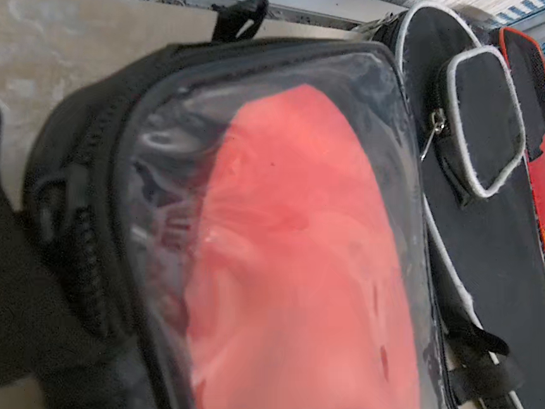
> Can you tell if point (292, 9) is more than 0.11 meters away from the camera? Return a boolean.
true
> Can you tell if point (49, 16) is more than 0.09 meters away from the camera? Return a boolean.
true
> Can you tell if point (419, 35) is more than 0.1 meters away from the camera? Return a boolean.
true
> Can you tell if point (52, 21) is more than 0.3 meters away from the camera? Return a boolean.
false
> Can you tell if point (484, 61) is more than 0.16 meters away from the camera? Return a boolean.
true
